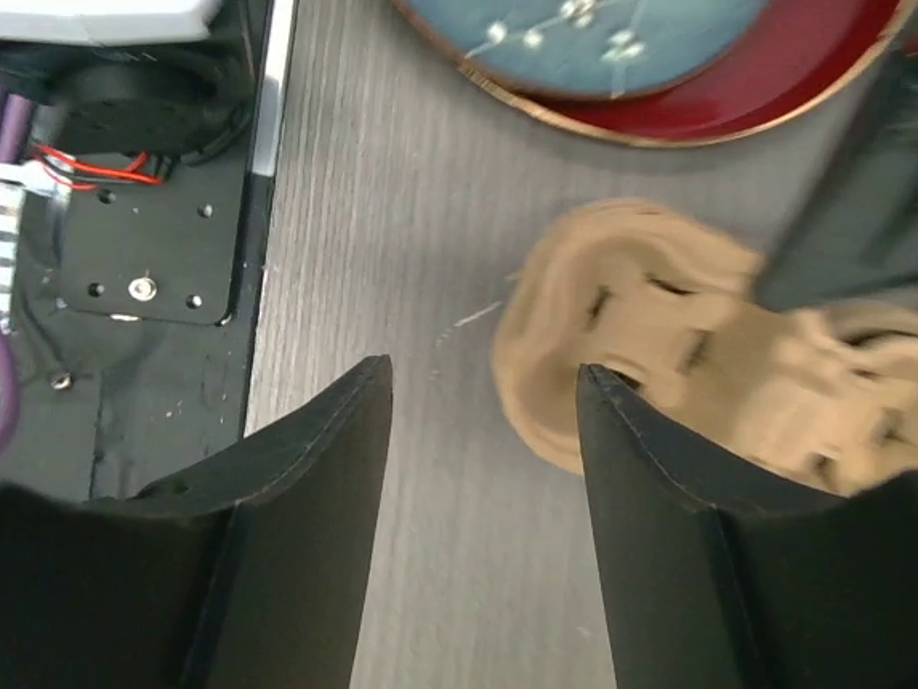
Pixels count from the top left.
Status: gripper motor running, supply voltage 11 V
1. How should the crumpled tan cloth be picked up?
Pinch a raised fold of the fabric between the fingers and lift it gently.
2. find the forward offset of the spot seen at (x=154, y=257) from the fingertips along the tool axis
10.6 cm
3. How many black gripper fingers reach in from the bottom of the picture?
Two fingers
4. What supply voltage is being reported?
11 V
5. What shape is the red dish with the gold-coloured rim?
Round
